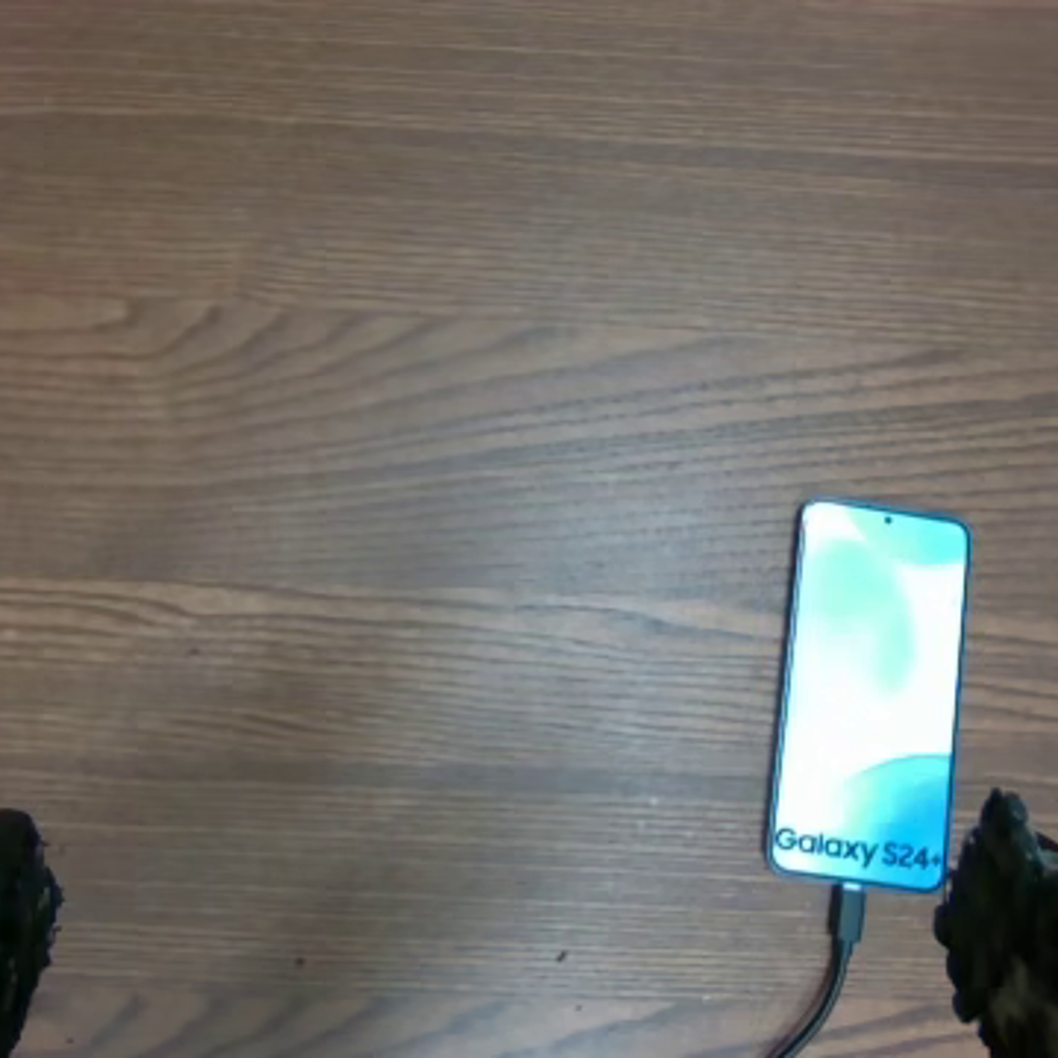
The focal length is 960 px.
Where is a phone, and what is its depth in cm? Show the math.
Location: (862, 777)
Endpoints: (853, 879), (891, 510)
Apparent size = √((891 − 853)² + (879 − 510)²) = 371 px
Physical size ≈ 15.5 cm
Depth = focal length × physical size / apparent size = 960 × 15.5 / 371 = 40.1 cm
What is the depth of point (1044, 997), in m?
0.083
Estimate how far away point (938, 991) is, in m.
0.391
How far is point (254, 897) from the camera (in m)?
0.379
